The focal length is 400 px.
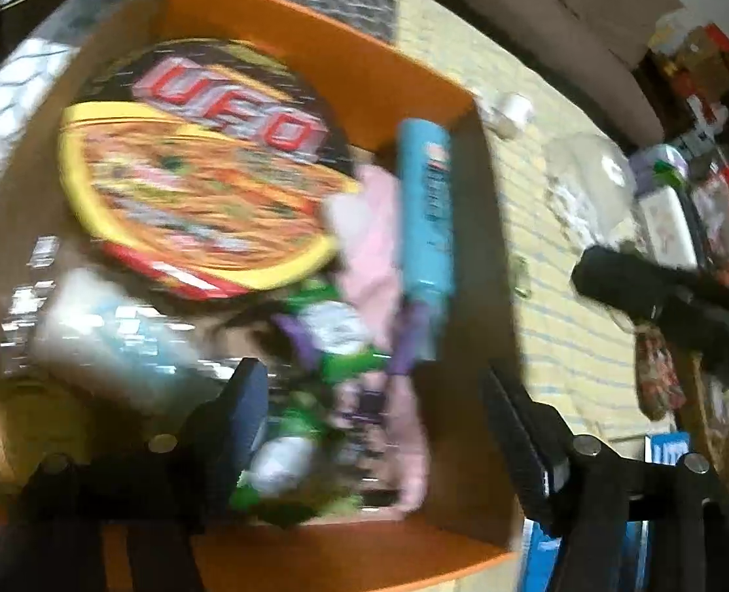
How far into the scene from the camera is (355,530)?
0.202 metres

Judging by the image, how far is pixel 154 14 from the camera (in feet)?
0.579

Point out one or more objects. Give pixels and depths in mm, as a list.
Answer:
- long light-blue box [426, 217]: 247 mm
- pink cloth [371, 230]: 226 mm
- white packet [116, 341]: 153 mm
- round UFO noodle bowl [201, 165]: 178 mm
- orange cardboard box [319, 27]: 209 mm

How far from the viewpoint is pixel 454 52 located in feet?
1.481

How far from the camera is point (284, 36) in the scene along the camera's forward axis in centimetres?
21.4

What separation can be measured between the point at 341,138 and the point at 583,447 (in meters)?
0.214

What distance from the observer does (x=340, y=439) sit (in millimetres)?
197

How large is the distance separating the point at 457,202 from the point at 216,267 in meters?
0.168

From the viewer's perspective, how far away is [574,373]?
1.223 ft

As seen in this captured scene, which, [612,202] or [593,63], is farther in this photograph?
[593,63]

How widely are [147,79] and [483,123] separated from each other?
0.721 feet

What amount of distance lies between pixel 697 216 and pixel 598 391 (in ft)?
1.612

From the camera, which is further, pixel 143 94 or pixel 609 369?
pixel 609 369

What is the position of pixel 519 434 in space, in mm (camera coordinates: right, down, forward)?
(38, 35, 90)

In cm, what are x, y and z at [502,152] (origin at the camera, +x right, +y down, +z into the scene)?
(15.9, -16.4, 42.5)

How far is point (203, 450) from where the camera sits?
8.1cm

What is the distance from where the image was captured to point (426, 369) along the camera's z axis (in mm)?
252

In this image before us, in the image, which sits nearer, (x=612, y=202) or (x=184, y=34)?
(x=184, y=34)
